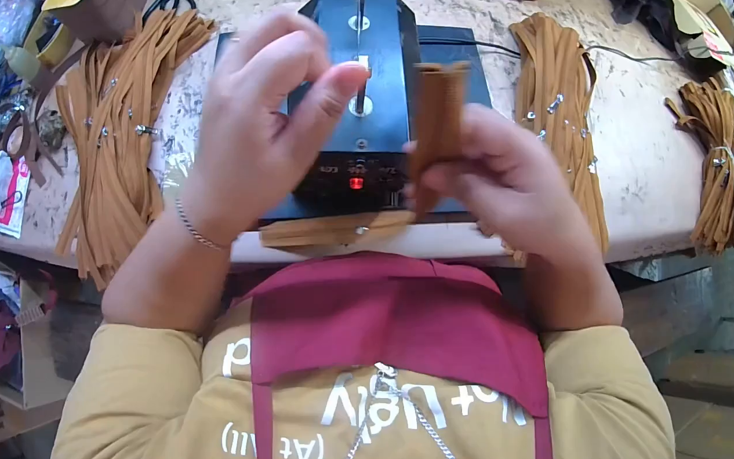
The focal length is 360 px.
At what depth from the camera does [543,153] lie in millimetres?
197

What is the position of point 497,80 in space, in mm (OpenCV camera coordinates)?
(210, -228, 501)

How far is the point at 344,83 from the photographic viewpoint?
164 millimetres

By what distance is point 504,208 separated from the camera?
208 mm

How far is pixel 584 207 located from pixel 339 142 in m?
0.388

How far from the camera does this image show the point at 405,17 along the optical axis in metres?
0.317

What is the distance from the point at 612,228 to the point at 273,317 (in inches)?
21.48

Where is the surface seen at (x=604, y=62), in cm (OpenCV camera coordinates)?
(48.2, -30.9, 53.4)

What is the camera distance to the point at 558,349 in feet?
0.934

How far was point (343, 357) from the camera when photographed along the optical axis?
8.60 inches

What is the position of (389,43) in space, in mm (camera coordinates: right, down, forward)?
(23, -173, 303)

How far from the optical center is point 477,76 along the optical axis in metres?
0.478

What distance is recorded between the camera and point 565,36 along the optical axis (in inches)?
17.82

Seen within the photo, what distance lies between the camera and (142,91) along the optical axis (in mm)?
413

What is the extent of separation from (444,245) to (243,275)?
0.947ft
